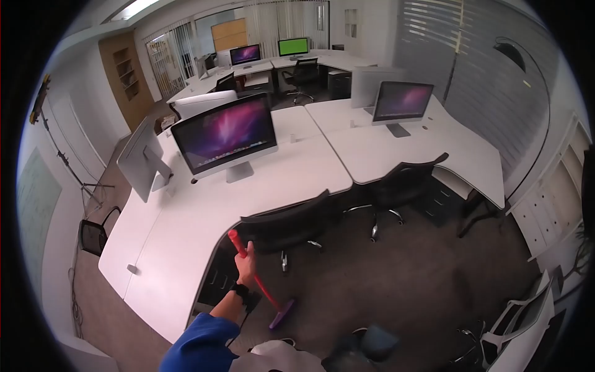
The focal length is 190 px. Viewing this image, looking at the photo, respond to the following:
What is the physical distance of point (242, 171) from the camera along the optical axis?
110.0cm

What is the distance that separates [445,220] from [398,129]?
0.937m

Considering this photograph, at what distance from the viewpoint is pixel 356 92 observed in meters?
1.261

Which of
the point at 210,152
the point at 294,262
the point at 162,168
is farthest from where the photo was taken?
the point at 294,262

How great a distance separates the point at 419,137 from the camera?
4.089ft

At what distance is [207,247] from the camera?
791 millimetres

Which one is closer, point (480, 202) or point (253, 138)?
point (253, 138)

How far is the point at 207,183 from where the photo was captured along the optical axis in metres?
1.049

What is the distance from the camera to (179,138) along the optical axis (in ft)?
2.576

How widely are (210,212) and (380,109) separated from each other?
119.9 cm

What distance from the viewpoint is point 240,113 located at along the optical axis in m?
0.853

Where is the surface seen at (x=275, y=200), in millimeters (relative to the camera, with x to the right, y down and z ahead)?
(-161, 40, 985)

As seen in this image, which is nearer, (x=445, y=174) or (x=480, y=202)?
(x=445, y=174)

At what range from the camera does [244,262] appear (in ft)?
1.682

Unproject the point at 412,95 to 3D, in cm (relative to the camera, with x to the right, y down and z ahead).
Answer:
(72.8, -67.2, 104.7)

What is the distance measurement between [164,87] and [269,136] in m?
6.578

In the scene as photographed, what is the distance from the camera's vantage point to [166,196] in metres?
0.974

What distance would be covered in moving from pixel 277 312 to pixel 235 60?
3768 mm

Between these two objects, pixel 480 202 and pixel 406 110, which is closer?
pixel 406 110

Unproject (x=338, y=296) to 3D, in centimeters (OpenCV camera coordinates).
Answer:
(24.3, 80.7, 133.0)

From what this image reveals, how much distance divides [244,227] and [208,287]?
0.442m

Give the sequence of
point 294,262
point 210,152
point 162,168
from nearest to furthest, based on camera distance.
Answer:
point 210,152
point 162,168
point 294,262

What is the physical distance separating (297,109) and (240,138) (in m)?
0.694
